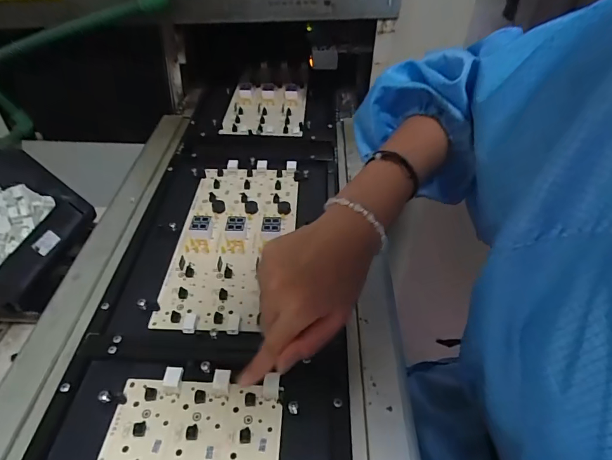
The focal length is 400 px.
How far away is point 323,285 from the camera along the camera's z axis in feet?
0.93

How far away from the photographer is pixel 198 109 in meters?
0.70

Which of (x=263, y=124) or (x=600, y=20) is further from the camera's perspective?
(x=263, y=124)

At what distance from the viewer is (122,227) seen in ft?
1.52

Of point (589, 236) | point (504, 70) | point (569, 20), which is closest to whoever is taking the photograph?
point (589, 236)

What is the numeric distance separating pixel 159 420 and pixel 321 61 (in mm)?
526

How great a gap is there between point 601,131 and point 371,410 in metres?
0.24

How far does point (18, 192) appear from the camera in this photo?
18.46 inches

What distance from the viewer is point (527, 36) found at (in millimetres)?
305

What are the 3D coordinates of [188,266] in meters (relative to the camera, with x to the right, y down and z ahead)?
(-0.126, 0.039, 0.422)

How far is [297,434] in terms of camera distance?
303 millimetres

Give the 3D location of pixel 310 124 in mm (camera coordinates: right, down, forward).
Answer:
(6, -166, 630)

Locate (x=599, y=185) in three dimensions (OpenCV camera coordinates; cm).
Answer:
(16.1, -2.4, 22.4)

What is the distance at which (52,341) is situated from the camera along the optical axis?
1.132 feet

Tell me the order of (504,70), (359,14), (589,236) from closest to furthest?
(589,236) → (504,70) → (359,14)

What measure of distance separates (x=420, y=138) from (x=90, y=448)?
369 millimetres

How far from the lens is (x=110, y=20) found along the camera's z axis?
22.40 inches

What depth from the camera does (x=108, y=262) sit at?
427 mm

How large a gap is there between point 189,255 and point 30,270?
169 millimetres

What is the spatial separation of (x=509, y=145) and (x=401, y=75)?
126 millimetres

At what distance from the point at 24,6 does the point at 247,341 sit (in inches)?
25.28

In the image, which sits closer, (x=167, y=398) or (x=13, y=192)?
(x=167, y=398)

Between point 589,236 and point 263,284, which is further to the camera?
point 263,284
